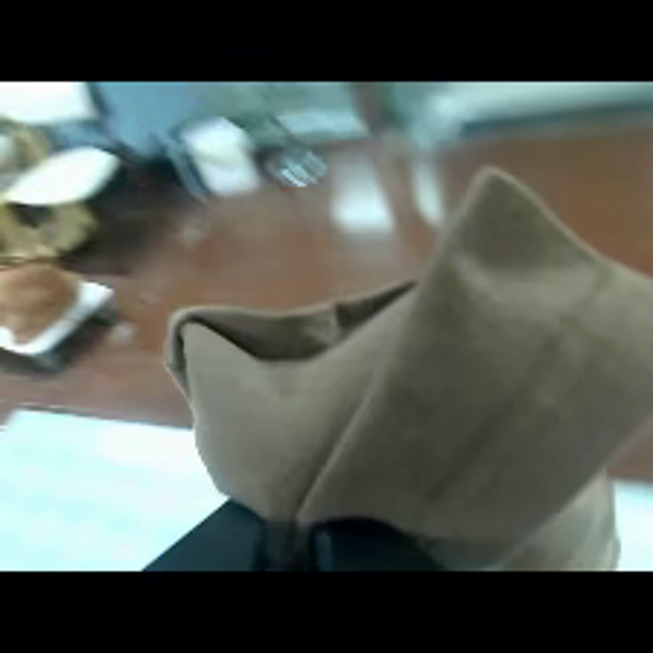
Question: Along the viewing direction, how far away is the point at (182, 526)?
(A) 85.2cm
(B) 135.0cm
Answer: (A) 85.2cm

